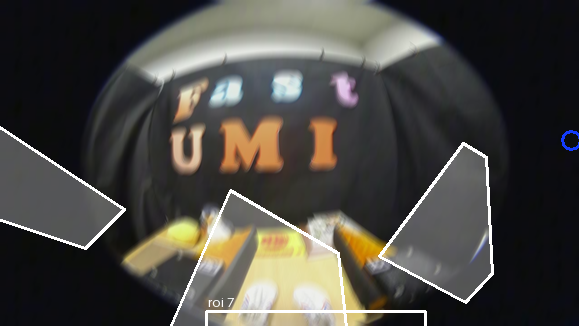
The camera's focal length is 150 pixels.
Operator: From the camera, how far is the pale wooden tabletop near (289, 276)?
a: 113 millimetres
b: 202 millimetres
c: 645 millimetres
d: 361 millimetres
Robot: d
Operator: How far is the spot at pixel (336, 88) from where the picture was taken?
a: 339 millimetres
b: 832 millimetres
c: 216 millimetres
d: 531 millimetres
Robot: b
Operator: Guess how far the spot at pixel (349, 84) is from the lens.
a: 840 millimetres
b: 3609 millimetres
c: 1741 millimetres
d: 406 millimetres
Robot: a
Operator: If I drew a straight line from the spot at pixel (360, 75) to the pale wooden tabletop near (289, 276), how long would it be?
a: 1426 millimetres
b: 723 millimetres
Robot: a
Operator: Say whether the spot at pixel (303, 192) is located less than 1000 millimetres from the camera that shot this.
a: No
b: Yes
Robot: b
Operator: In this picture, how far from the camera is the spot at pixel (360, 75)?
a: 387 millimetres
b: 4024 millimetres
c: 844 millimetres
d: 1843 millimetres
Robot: c
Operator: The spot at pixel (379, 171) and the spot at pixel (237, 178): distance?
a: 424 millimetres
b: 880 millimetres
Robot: b
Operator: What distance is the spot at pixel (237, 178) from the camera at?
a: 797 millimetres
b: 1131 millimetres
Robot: a
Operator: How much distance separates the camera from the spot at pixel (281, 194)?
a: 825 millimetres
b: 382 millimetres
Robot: a
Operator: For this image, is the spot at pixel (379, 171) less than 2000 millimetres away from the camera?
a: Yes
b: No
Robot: a
